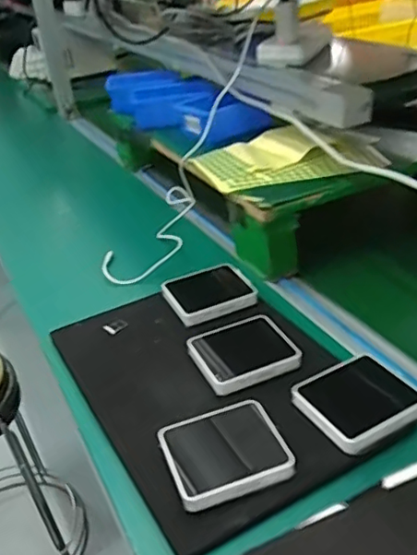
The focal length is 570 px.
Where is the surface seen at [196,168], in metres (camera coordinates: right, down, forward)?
(-0.017, -0.160, 0.838)

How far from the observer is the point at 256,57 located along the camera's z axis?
2.822 ft

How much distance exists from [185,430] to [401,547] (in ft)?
0.690

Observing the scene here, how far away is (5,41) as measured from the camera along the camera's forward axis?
2.232 metres

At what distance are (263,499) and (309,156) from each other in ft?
1.655

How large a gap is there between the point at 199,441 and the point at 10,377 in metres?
0.637

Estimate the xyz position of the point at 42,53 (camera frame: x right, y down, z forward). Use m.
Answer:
(-0.509, -0.687, 1.766)

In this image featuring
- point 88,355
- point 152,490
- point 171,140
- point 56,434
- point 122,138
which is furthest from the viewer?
point 56,434

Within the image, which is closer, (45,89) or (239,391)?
(239,391)

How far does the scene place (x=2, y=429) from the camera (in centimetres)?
99.0

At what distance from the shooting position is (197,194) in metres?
0.916

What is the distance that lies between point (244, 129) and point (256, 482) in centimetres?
65.3

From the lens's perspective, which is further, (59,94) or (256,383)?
(59,94)

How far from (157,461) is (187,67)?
85.5 centimetres

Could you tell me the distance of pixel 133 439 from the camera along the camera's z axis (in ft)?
1.744

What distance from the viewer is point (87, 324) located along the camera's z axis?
69.6cm

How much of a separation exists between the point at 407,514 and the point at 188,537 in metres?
0.167

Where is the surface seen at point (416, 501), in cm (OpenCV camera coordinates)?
(15.4, 16.5, 41.7)

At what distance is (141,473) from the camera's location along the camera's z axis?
1.652ft

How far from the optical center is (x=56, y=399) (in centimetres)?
153.3

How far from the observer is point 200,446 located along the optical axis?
1.712 ft

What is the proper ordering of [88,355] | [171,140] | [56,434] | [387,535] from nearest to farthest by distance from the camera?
[387,535], [88,355], [171,140], [56,434]

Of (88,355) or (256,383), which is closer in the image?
(256,383)
